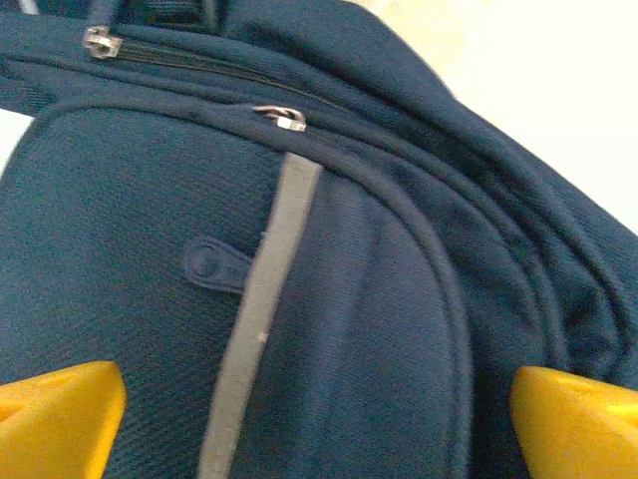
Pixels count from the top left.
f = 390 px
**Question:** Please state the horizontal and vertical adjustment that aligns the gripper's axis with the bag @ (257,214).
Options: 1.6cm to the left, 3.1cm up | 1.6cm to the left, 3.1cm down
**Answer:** 1.6cm to the left, 3.1cm up

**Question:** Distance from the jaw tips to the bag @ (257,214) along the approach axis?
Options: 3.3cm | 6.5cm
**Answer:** 3.3cm

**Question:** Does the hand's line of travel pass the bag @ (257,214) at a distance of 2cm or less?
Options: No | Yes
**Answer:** No

